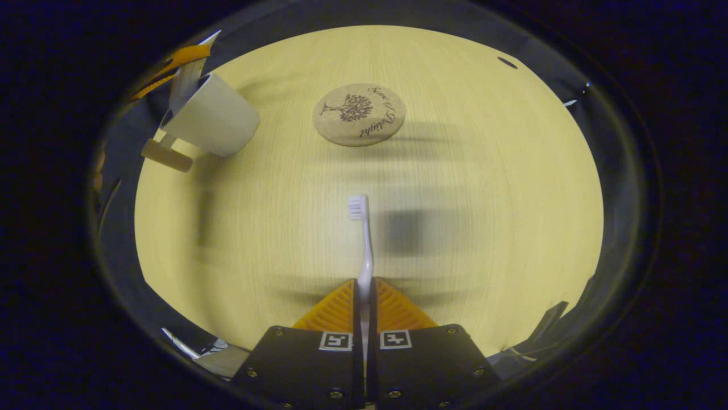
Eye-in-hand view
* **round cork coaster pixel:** (359,114)
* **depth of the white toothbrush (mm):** 147
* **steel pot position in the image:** Not in view
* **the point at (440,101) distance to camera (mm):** 162
